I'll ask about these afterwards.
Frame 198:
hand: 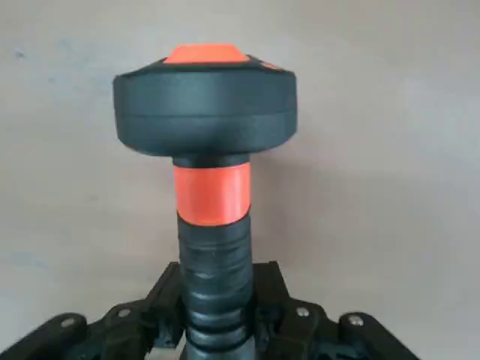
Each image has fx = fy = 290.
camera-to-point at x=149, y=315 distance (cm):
10.3
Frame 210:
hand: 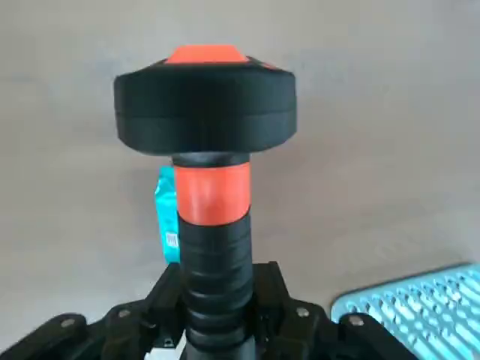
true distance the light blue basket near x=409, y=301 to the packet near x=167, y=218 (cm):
34.2
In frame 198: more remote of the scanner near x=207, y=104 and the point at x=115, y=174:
point at x=115, y=174
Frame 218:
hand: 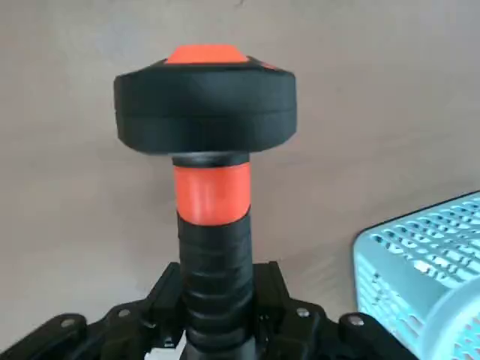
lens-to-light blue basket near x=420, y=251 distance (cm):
33.4
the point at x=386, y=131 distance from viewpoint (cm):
38.0
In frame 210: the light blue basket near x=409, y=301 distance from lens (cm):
39.2
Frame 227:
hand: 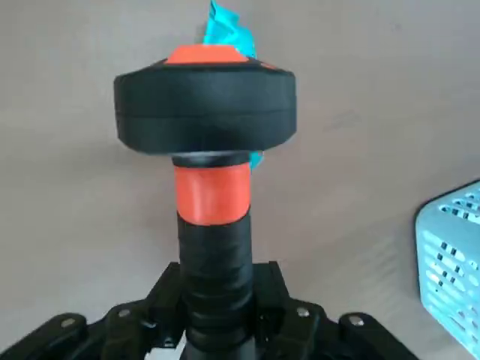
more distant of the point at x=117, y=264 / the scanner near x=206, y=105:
point at x=117, y=264
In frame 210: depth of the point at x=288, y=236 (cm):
38.7
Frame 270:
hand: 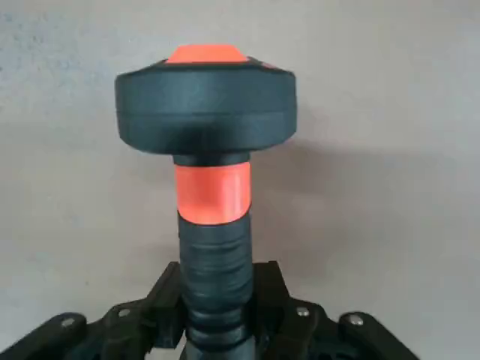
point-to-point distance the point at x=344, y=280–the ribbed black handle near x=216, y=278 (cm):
15.2
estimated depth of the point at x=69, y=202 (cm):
21.2
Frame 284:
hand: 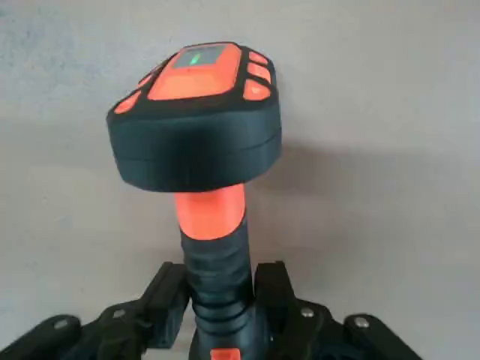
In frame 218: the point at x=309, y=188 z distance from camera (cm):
37.9
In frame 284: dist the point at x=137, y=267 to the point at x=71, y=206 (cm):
6.2
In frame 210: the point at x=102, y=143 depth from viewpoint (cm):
31.5
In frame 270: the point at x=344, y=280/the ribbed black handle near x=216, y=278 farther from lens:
point at x=344, y=280
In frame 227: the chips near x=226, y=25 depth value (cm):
20.3
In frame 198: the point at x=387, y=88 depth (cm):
25.4
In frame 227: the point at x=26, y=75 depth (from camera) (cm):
22.3
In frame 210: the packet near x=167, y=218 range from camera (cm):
31.0
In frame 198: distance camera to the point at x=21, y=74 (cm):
24.9
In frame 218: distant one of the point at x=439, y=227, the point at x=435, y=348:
point at x=439, y=227
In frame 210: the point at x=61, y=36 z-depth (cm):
27.8
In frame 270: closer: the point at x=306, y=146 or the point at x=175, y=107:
point at x=175, y=107
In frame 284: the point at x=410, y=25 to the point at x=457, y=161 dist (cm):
9.0
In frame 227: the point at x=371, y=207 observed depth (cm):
33.7
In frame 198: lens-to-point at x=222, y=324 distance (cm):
10.6
